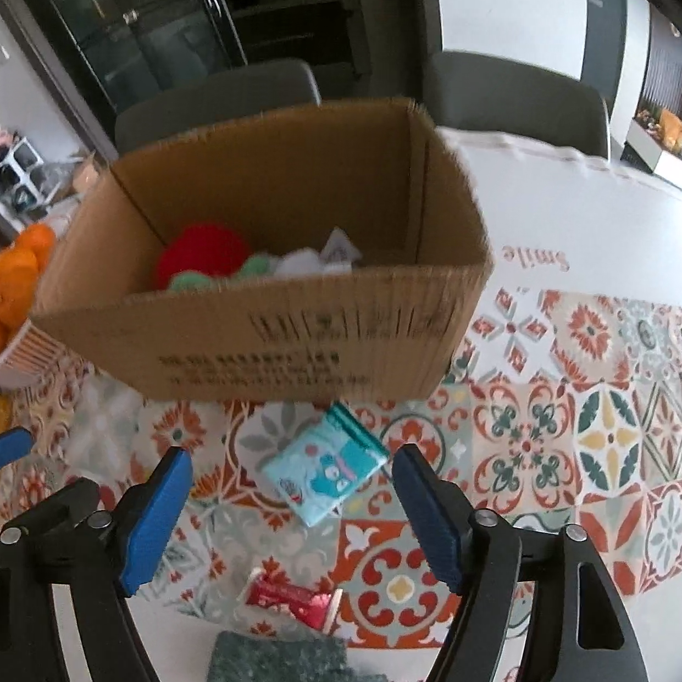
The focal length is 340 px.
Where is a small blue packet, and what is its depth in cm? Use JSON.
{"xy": [327, 462], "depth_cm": 20.6}
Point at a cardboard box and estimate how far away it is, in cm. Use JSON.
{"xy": [284, 177], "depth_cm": 22.2}
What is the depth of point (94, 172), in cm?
127.7
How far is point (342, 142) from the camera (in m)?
0.19
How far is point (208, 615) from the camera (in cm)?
19.9
